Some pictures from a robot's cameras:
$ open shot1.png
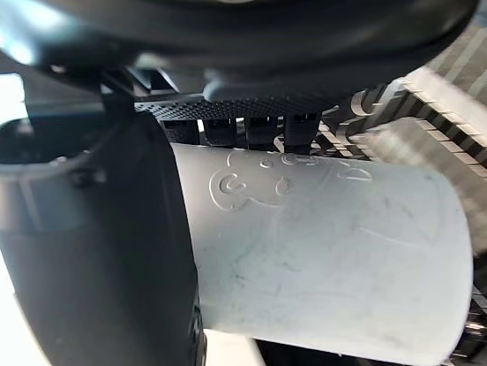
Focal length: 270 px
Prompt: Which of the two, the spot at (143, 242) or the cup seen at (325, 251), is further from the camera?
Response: The cup seen at (325, 251) is the more distant one.

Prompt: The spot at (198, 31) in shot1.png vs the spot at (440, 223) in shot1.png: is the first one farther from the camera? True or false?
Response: false

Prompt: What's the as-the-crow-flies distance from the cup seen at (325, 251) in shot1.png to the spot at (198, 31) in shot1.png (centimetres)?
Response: Somewhere around 6.0 centimeters.

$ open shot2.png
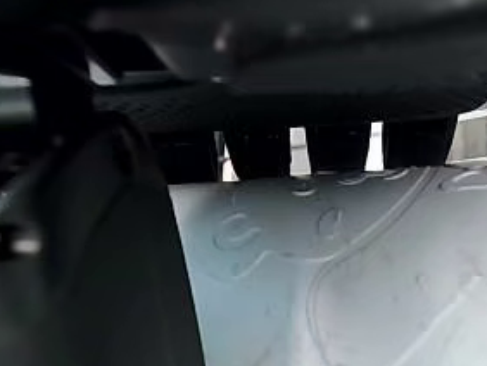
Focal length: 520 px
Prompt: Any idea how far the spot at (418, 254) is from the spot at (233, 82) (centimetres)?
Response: It comes to 3.8 centimeters.

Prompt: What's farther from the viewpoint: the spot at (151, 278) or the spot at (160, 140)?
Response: The spot at (160, 140) lies farther out.

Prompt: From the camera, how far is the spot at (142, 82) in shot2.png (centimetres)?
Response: I'd estimate 7.2 centimeters.

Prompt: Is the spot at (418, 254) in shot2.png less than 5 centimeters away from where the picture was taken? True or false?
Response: false

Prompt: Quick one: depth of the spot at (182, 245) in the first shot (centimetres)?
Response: Close to 6.2 centimeters.

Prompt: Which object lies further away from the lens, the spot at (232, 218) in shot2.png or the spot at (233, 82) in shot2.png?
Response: The spot at (232, 218) in shot2.png is further away.

